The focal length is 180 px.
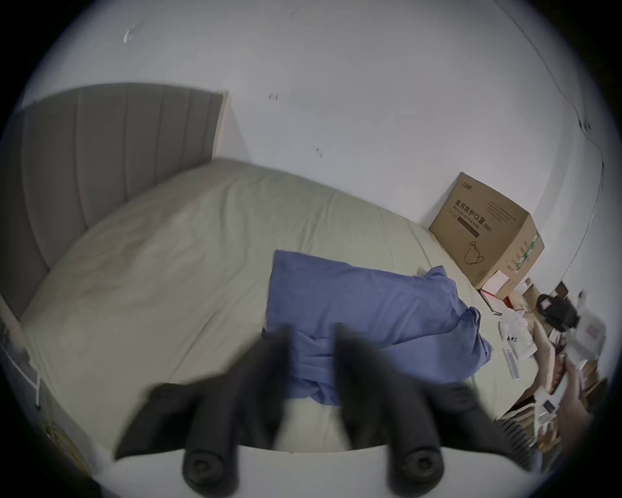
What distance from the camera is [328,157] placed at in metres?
0.94

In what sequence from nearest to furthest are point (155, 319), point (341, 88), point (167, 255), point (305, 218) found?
point (155, 319) < point (167, 255) < point (305, 218) < point (341, 88)

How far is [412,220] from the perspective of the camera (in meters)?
1.16

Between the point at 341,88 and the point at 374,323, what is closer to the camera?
the point at 374,323

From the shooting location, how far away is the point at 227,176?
692 millimetres

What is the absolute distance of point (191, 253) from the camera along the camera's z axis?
0.32 m

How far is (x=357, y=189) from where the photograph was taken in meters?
1.04

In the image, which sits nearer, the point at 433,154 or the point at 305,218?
the point at 305,218

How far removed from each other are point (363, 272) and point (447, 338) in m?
0.29

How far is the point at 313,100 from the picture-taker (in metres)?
0.75

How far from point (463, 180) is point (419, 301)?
1058 millimetres

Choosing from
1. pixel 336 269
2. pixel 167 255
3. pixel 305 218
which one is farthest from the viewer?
pixel 305 218

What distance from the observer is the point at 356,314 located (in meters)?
0.34

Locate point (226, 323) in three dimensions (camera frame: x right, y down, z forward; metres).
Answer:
(-0.128, 0.111, 0.247)

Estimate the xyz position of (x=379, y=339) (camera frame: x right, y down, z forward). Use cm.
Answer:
(13.0, 17.1, 31.0)

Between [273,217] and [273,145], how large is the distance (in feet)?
1.98

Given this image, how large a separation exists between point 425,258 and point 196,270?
813mm

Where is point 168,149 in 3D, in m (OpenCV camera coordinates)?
(-0.516, -0.362, 0.472)

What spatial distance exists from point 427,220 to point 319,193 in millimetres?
854

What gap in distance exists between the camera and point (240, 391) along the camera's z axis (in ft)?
0.16

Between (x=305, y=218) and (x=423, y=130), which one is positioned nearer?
(x=305, y=218)

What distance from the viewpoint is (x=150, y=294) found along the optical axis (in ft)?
0.73

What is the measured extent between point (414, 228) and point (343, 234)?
670 mm
